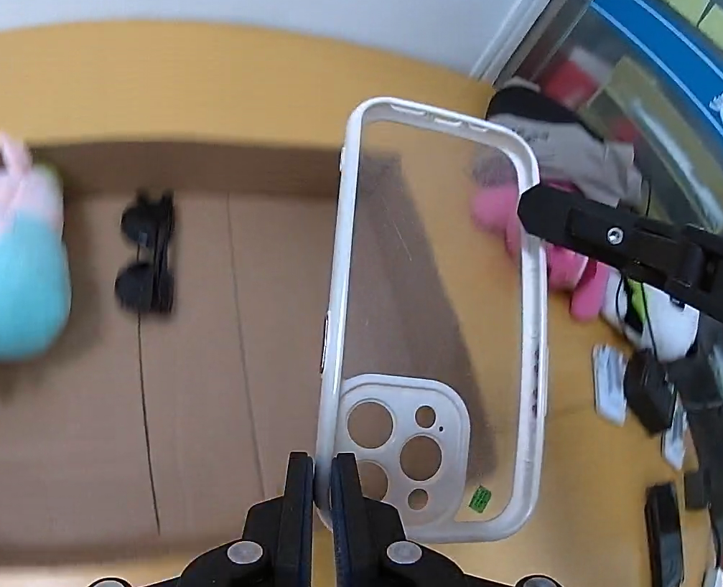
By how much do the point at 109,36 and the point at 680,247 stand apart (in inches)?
32.56

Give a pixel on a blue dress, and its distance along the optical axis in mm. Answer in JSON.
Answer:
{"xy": [11, 264], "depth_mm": 233}

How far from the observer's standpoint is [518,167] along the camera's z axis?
0.547 ft

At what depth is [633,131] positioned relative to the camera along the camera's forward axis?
2.499 feet

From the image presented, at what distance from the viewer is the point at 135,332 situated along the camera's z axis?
0.341 meters

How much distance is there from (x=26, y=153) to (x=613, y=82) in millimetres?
1042

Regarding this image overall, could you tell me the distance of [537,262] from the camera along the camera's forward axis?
0.162 metres

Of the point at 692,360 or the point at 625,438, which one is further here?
the point at 692,360

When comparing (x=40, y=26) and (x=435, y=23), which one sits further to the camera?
(x=435, y=23)

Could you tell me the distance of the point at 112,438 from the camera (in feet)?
0.945

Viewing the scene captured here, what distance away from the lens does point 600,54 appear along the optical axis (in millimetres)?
803

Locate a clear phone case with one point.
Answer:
(438, 300)

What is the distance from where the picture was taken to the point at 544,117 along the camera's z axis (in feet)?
2.475

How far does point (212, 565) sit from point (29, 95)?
671 millimetres

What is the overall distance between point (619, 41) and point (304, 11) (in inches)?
26.69

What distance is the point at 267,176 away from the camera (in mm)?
454

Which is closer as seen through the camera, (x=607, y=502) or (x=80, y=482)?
(x=80, y=482)

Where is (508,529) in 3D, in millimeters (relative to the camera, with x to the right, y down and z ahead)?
(54, 80, 132)

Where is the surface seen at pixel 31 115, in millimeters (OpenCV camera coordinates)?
(-422, -256, 429)
